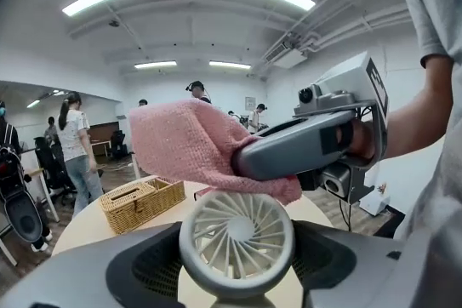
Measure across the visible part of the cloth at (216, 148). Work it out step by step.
Real span ≈ 4.9 cm
Opposite edges: (208, 185), (224, 113)
Span in the image = √((224 - 208)² + (185 - 113)²) = 74 px
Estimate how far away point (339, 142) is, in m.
0.09
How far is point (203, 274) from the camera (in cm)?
6.2
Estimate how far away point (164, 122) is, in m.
0.07
